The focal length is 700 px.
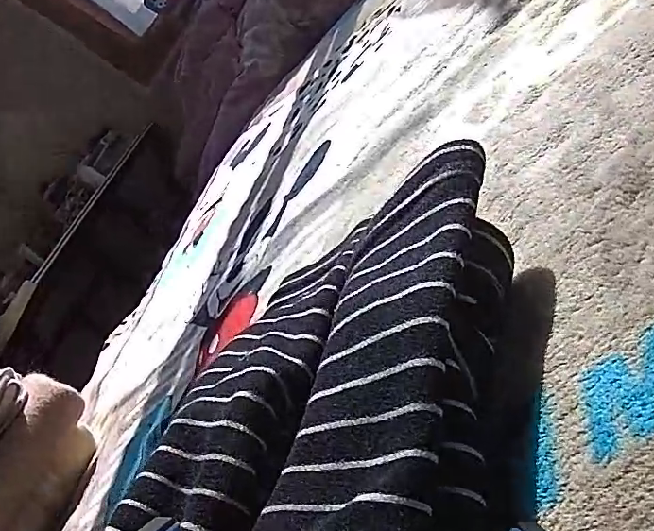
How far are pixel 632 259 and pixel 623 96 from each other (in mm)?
87

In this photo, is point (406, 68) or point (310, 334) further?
point (406, 68)

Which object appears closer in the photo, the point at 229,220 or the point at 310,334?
the point at 310,334

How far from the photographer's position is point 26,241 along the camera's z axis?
212.4 centimetres

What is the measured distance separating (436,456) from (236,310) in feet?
1.219

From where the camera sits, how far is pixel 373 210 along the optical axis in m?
0.383

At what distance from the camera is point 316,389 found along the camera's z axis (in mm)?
187

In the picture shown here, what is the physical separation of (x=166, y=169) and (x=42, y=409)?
5.290ft

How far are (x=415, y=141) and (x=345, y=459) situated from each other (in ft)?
0.904

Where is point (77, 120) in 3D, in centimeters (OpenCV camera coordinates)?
(-79.6, -48.3, 214.6)

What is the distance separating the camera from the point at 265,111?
1258 millimetres

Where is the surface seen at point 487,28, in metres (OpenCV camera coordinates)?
(0.098, -0.150, 0.415)

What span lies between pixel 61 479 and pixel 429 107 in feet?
1.633

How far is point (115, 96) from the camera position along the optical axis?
6.818 ft

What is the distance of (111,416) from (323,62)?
2.054 feet

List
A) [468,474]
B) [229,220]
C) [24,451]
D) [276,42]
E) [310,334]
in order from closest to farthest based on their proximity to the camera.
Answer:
[468,474] < [310,334] < [24,451] < [229,220] < [276,42]

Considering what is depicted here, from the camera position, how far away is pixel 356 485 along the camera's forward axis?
0.465 ft

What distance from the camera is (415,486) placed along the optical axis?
0.133 metres

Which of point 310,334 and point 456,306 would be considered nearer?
point 456,306

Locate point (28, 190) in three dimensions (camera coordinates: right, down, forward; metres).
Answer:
(-1.050, -0.290, 2.338)

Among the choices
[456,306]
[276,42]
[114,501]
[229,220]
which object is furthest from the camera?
[276,42]

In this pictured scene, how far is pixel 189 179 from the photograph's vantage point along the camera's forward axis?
1.915m

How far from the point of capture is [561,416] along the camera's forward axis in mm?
161
